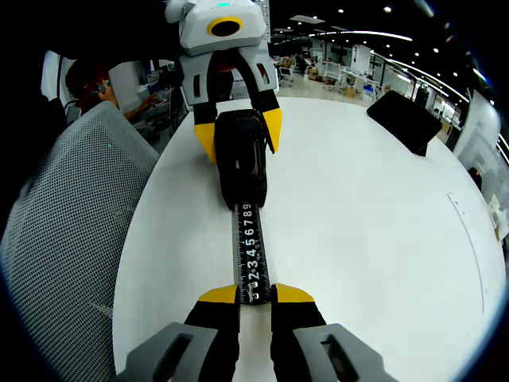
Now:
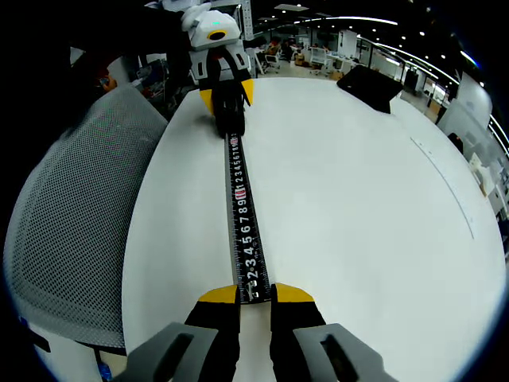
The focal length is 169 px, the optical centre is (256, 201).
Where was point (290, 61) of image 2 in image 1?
[304, 75]
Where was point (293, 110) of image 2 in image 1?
[326, 163]
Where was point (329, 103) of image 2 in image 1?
[367, 150]
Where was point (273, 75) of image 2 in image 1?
[288, 89]
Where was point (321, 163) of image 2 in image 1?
[362, 280]
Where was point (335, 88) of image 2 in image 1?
[367, 121]
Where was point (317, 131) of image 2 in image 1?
[360, 211]
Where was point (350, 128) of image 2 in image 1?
[396, 199]
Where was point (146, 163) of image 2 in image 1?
[127, 224]
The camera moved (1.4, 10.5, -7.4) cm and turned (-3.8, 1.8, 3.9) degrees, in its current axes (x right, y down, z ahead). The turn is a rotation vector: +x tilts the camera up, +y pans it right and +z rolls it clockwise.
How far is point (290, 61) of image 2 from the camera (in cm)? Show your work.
In image 1: (304, 75)
Lens distortion: too large to triangulate
Depth by eye ≈ 328.2 cm
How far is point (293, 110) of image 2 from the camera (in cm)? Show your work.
In image 1: (326, 163)
Lens distortion: too large to triangulate
Depth by eye ≈ 28.9 cm
